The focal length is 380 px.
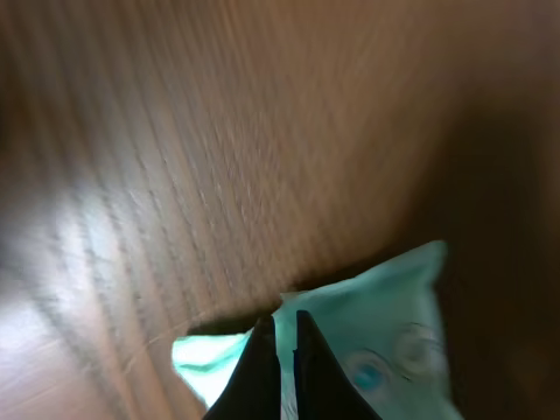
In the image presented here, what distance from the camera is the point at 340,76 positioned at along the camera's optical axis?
4.68 inches

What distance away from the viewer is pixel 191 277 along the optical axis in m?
0.120

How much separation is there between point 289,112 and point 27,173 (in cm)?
8.2

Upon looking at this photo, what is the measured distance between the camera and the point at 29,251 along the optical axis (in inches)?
4.51

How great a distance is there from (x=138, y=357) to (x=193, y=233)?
0.044 m

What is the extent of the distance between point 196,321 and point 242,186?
4.6 cm

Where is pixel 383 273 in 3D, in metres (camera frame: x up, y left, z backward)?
(-0.021, -0.034, -0.124)

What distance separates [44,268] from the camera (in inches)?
4.54

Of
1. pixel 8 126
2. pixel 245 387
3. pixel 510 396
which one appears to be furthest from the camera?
pixel 510 396

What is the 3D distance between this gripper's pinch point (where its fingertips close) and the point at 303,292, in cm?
3.1

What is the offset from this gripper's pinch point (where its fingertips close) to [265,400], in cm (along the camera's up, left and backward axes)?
(0.4, 0.1, 3.5)

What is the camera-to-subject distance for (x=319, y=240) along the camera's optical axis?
12.3 cm

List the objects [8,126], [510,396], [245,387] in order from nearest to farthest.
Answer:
[245,387], [8,126], [510,396]

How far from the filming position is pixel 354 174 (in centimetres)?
12.2

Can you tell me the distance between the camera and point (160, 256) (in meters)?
0.118

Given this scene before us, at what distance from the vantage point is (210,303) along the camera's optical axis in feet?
0.398

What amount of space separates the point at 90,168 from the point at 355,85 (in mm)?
86

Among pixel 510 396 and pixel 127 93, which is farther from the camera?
pixel 510 396

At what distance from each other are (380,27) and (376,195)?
0.053 metres

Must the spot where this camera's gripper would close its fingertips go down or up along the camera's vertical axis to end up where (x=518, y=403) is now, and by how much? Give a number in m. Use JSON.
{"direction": "down", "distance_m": 0.035}

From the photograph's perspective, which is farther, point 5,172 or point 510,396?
point 510,396

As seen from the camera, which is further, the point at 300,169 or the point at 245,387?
the point at 300,169

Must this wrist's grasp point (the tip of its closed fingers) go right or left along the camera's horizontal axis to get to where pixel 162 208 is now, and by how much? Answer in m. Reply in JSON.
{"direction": "left", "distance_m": 0.035}

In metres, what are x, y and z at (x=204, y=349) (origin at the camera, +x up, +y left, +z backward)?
(-0.045, 0.024, -0.121)

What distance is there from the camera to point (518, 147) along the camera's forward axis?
12.7cm

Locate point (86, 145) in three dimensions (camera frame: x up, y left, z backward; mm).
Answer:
(20, 58, -113)
